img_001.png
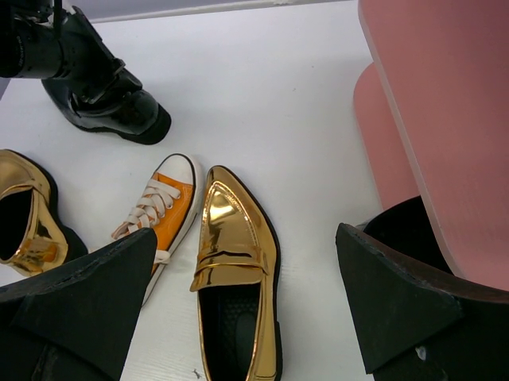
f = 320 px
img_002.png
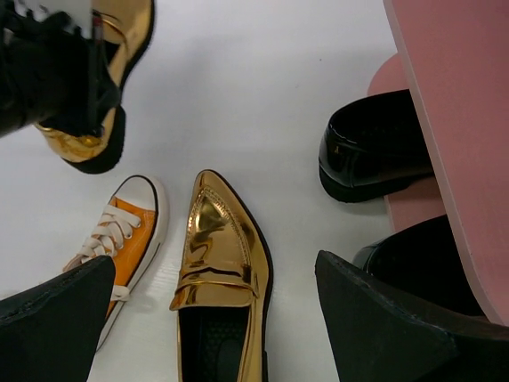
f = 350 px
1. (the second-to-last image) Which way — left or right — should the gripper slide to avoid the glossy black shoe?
right
